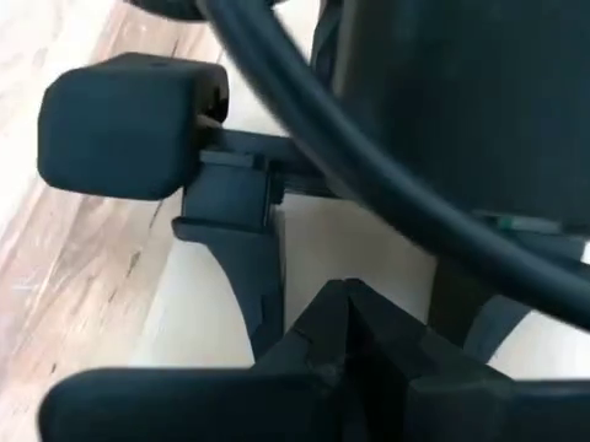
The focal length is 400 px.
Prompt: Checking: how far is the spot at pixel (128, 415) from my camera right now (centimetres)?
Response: Around 3.5 cm.

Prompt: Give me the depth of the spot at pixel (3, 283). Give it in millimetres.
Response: I'd estimate 164 mm.

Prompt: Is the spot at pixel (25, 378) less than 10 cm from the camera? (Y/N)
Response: N

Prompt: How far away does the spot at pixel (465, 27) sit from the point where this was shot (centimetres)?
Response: Close to 5.4 cm.

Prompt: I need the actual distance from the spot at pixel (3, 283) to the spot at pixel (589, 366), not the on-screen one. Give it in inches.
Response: About 9.3 in.

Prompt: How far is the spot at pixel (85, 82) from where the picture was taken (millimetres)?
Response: Somewhere near 98 mm.

